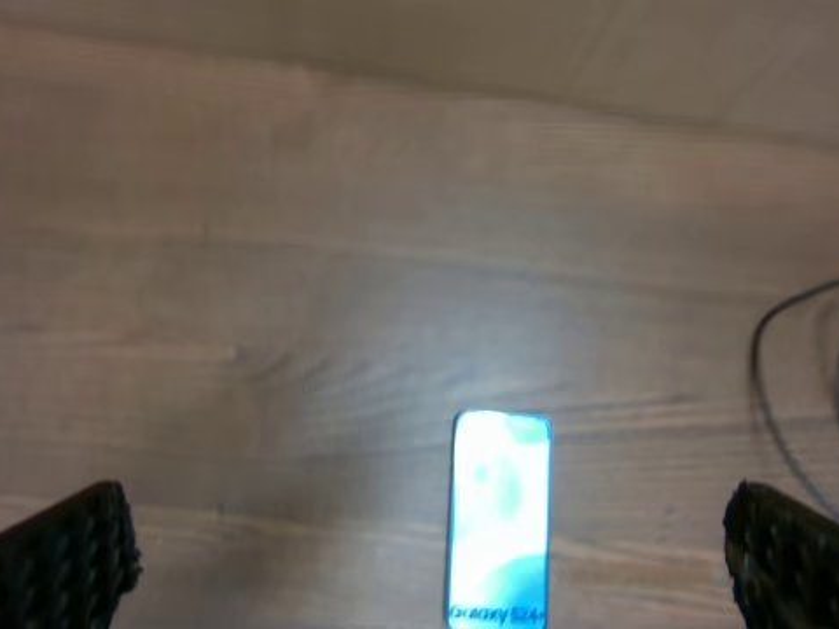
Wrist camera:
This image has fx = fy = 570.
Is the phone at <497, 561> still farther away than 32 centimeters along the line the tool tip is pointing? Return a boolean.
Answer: false
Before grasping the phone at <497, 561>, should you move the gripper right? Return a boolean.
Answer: true
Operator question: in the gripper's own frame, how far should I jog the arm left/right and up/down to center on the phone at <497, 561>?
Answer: right 6.0 centimeters, down 27.7 centimeters
